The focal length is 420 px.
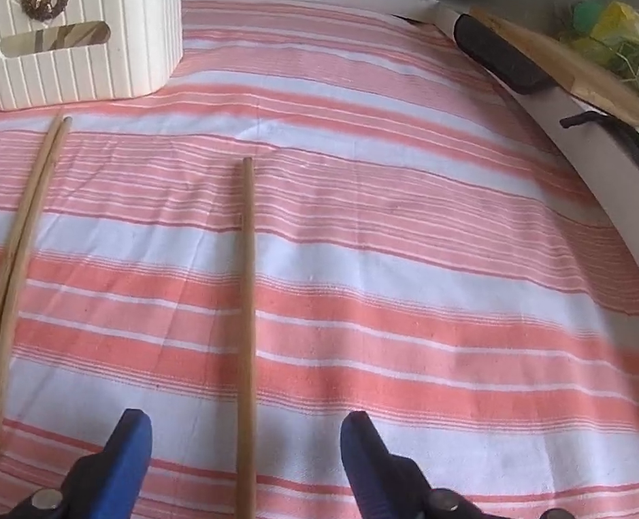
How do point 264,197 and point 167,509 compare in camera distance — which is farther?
point 264,197

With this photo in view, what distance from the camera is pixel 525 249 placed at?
8.85 inches

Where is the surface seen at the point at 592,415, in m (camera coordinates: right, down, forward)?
(0.128, 0.064, 0.151)

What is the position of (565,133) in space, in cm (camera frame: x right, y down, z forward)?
(22.2, -11.5, 31.3)

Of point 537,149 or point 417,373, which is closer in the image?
point 417,373

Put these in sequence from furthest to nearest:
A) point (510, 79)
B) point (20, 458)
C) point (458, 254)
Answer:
point (510, 79), point (458, 254), point (20, 458)

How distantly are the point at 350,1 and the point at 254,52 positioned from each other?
363 mm

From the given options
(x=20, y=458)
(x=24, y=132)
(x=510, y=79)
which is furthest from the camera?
(x=510, y=79)

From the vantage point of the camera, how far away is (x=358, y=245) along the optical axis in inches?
7.80

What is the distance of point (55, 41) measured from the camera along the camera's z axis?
236 millimetres

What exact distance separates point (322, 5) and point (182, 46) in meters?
0.353

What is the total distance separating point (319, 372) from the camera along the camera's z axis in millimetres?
148

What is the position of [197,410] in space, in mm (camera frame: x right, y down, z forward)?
(-40, 51, 129)

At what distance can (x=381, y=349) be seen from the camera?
15.9 centimetres

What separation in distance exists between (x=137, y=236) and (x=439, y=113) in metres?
0.272

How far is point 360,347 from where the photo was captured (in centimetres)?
15.9

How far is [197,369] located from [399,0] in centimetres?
70.5

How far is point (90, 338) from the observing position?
0.140 m

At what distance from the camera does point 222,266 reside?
177 millimetres

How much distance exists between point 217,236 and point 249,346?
62mm

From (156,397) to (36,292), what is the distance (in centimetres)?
7.6

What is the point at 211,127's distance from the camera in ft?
0.842

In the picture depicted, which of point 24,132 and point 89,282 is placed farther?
point 24,132
